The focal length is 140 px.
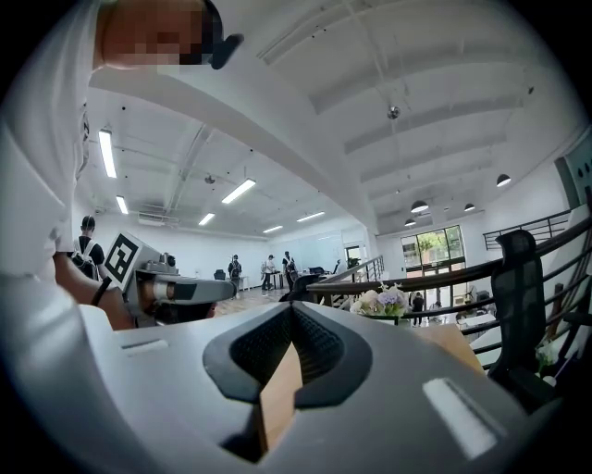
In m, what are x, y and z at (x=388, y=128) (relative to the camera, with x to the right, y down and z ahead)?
(2.145, -2.441, 2.388)

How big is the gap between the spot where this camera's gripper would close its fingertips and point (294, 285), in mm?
1263

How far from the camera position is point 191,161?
246.2cm

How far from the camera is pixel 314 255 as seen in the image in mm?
5849

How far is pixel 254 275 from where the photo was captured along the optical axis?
6.450 metres

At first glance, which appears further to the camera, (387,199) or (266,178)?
(387,199)

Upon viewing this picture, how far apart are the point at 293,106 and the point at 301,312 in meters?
2.221

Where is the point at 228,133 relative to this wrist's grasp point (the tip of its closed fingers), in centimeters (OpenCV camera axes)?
(-48.9, -80.0, 74.0)

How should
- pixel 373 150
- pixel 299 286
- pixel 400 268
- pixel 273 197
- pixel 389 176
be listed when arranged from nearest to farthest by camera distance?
1. pixel 299 286
2. pixel 373 150
3. pixel 389 176
4. pixel 273 197
5. pixel 400 268

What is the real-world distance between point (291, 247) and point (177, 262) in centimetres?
488.9

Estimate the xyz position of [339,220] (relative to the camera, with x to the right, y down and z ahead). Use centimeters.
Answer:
(190.4, -58.1, 582.7)

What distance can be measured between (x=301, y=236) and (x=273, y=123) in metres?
5.380

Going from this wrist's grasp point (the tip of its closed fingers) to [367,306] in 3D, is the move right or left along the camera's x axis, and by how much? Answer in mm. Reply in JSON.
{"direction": "right", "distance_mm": 321}

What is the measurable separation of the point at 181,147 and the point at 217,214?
12.458 feet

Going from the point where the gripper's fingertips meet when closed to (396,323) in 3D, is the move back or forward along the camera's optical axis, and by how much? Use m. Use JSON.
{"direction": "forward", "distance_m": 0.318}

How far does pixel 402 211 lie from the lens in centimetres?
615.2

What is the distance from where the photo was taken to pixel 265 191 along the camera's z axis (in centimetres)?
471.6

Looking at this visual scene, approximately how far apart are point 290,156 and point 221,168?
2958mm

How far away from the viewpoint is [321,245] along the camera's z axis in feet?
19.192

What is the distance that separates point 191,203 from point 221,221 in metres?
1.734

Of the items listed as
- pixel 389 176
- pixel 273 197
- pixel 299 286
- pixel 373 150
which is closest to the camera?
pixel 299 286

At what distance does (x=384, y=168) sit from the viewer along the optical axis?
3.770 metres

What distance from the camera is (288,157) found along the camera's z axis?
1.227m

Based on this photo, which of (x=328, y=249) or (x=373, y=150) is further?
(x=328, y=249)

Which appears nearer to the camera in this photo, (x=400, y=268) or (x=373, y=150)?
(x=373, y=150)

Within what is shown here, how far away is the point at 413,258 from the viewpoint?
226.95 inches

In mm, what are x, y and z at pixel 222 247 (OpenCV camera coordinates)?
(-3420, 625, 6064)
